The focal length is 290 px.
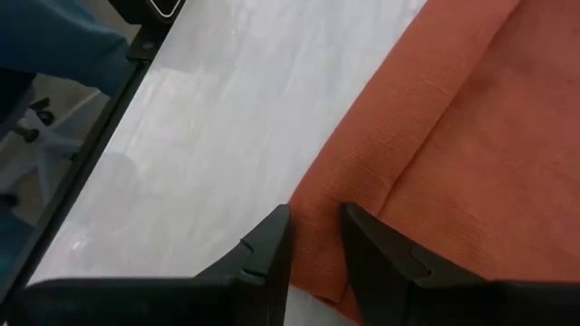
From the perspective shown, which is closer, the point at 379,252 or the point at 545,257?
the point at 379,252

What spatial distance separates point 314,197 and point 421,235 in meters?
0.04

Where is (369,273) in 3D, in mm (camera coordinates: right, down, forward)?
(21, 29, 79)

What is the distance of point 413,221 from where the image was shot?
11.0cm

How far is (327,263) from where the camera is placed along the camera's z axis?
0.10 meters

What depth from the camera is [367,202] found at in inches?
4.30

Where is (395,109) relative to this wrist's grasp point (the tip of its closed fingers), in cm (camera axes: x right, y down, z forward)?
(3.0, -4.0, 0.5)

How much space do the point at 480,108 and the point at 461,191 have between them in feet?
0.12

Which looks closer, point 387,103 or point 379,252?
point 379,252

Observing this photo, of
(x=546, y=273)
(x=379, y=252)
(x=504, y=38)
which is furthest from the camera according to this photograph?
(x=504, y=38)

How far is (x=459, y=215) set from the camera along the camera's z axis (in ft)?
0.35

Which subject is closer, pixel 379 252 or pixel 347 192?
pixel 379 252

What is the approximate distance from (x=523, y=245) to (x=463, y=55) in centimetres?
7.6

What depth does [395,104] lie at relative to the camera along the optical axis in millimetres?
115

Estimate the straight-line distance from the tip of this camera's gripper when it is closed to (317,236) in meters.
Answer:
0.009

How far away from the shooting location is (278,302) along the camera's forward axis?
71 millimetres

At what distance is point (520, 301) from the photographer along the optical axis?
0.04 m

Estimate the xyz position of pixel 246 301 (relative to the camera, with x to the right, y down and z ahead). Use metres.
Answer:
(-0.006, 0.018, 0.039)

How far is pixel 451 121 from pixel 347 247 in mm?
69

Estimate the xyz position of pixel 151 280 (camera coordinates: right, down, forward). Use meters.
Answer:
(-0.017, 0.014, 0.036)

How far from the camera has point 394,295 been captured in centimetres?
6.5

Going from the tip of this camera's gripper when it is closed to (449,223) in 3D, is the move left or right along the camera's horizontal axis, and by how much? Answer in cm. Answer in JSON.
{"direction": "right", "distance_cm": 4.7}

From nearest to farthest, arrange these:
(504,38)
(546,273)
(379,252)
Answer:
(379,252), (546,273), (504,38)

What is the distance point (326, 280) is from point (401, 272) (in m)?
0.04

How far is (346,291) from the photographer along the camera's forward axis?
104 millimetres

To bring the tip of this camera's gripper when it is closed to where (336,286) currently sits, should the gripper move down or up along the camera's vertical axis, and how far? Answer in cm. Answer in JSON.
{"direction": "down", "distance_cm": 2.4}
